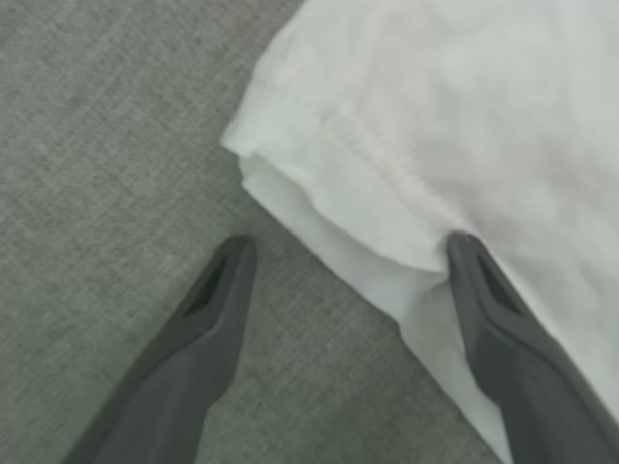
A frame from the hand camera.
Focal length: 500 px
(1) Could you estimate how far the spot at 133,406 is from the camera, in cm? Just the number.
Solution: 6.8
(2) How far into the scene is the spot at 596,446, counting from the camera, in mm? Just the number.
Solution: 60
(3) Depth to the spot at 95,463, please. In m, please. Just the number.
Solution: 0.062
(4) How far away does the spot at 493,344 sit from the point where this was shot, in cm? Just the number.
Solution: 7.9
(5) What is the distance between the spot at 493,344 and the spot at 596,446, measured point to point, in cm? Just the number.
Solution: 2.1
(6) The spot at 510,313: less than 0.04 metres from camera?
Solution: no
